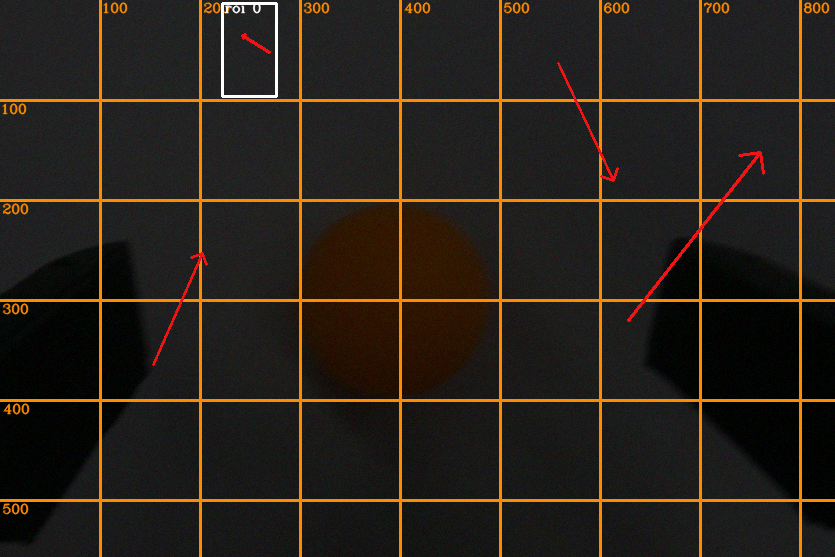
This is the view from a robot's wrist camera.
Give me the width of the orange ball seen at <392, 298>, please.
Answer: 1.5 inches
